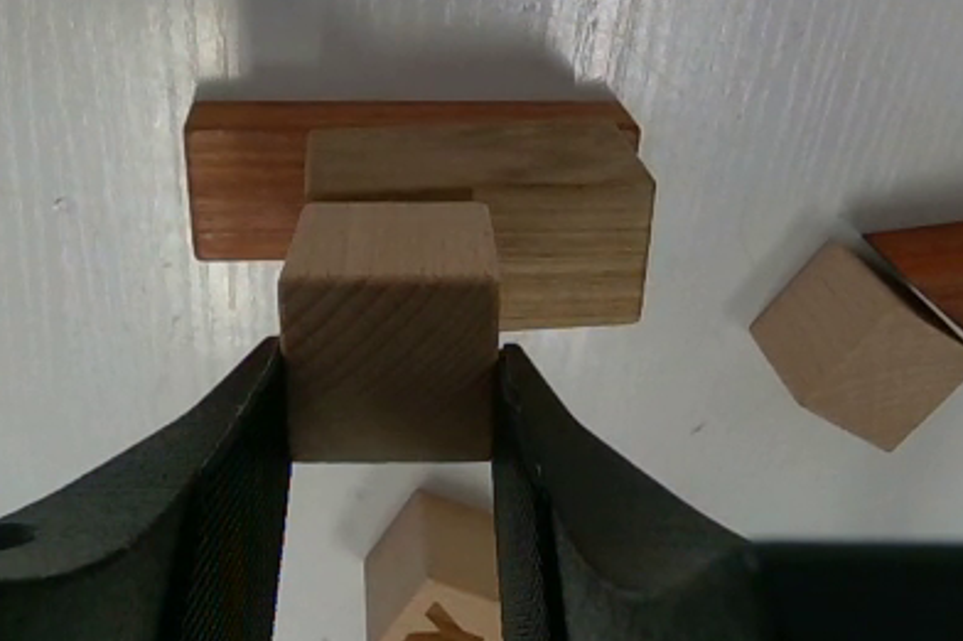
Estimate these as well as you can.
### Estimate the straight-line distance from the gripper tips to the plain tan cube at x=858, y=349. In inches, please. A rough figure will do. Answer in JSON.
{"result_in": 4}

